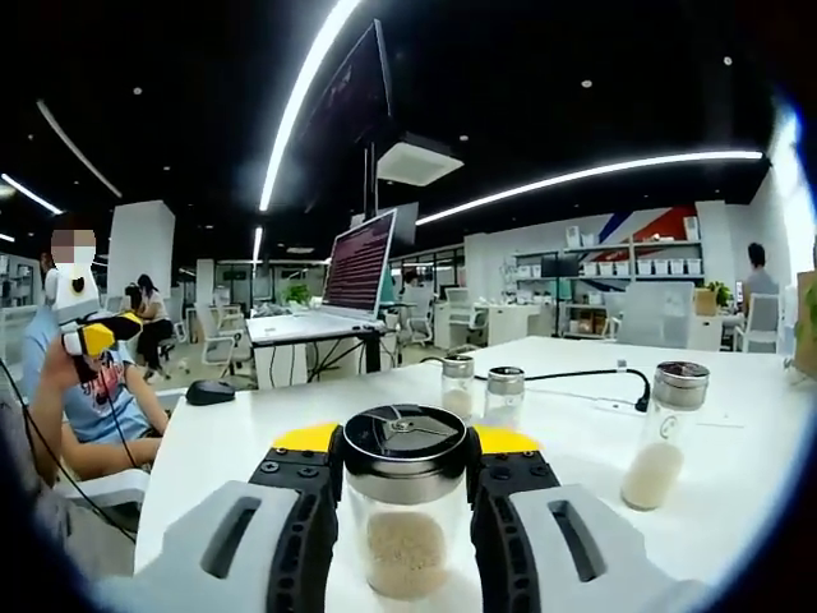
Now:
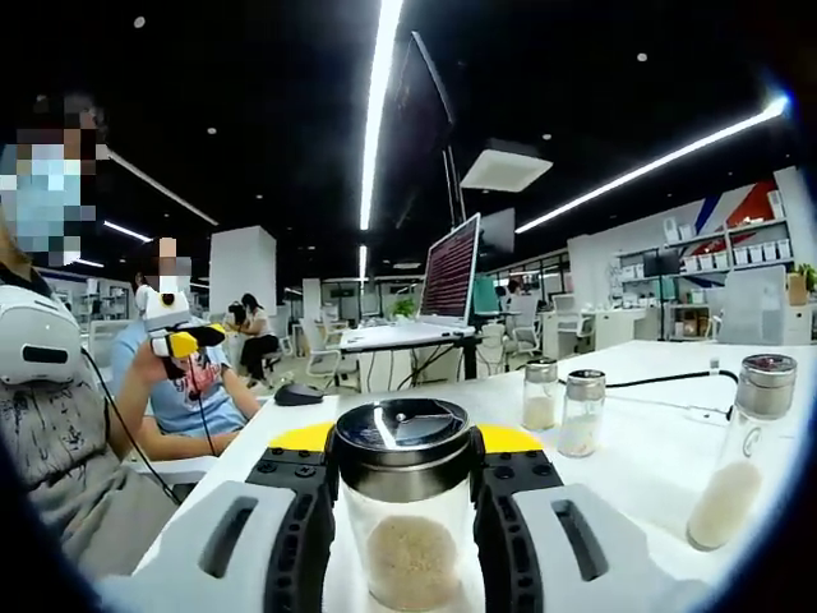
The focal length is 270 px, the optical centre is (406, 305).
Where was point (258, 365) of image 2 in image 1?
[154, 353]
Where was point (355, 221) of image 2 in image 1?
[257, 202]
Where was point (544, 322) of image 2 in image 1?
[436, 313]
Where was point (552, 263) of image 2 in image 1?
[446, 257]
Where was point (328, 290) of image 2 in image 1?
[221, 272]
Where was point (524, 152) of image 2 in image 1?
[436, 149]
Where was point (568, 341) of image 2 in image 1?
[460, 332]
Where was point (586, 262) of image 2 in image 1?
[482, 259]
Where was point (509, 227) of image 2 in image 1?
[412, 221]
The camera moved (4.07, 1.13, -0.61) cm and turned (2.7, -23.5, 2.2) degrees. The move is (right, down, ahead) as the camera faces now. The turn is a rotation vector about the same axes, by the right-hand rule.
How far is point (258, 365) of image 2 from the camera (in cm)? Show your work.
Match in image 1: (154, 353)
Lens distortion: too large to triangulate
Depth by eye ≈ 306.3 cm
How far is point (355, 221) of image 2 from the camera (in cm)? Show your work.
Match in image 1: (257, 202)
Lens distortion: too large to triangulate
Depth by eye ≈ 469.5 cm
